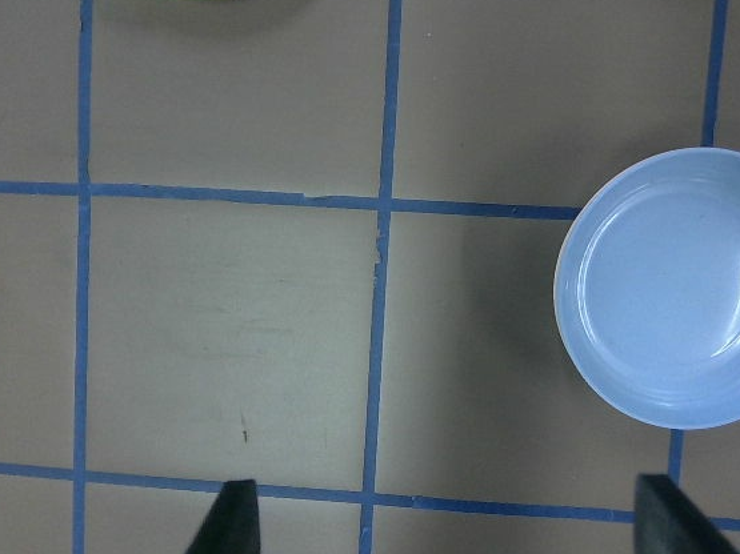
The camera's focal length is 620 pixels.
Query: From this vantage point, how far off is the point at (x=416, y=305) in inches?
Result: 19.3
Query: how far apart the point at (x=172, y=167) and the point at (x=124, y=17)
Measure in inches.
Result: 4.8
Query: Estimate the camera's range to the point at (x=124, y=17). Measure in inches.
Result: 19.3
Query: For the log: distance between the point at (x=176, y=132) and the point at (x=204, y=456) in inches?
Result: 10.4
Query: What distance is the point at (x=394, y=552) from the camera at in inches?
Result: 20.1
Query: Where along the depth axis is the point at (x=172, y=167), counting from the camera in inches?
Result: 19.6
